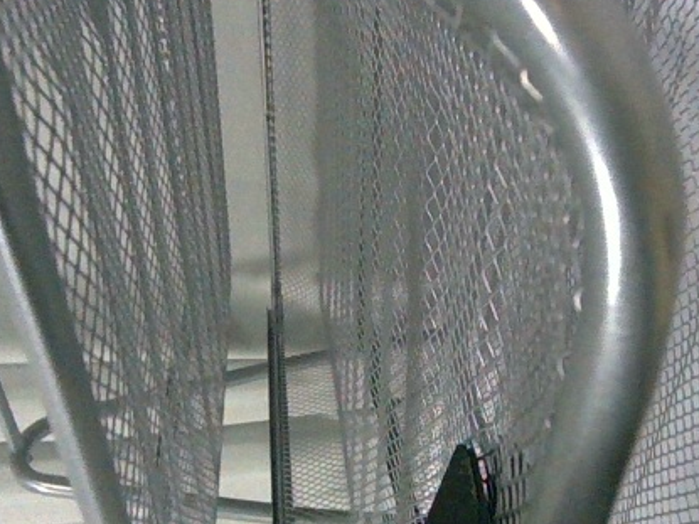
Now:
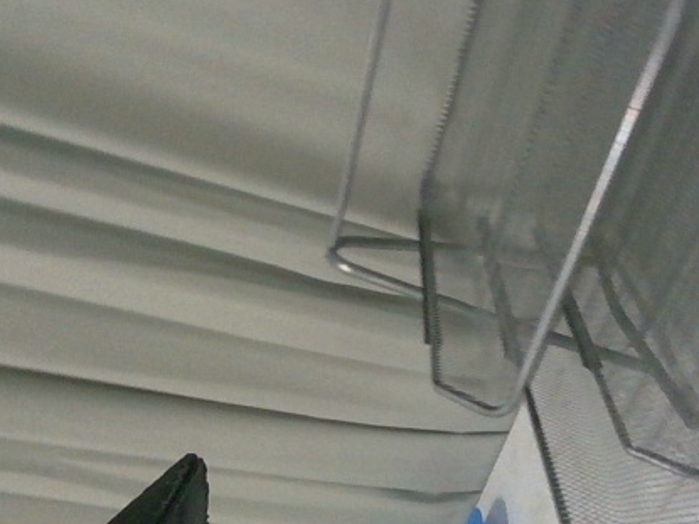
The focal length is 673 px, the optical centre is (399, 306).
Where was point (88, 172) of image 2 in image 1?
out of view
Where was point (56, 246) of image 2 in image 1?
out of view
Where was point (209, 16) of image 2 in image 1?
out of view
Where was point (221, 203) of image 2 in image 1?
out of view
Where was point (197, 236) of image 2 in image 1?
out of view
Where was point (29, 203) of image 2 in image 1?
out of view
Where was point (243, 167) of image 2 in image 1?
out of view
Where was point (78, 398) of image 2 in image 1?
out of view
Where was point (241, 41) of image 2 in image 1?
out of view
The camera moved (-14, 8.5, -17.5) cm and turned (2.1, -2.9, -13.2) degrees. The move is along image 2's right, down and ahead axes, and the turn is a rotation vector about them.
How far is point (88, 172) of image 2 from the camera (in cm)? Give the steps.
Same point in image 1: out of view, so can't triangulate
Depth by eye ≈ 58.8 cm
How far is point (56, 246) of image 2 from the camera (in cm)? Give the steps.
Same point in image 1: out of view, so can't triangulate
Depth by eye ≈ 61.8 cm
